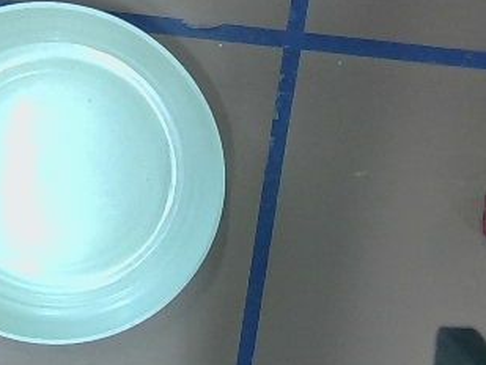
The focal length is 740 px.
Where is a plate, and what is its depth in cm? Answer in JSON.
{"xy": [49, 170], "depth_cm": 43.1}
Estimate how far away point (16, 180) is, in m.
0.432
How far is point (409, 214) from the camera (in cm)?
44.1
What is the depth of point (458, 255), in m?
0.447
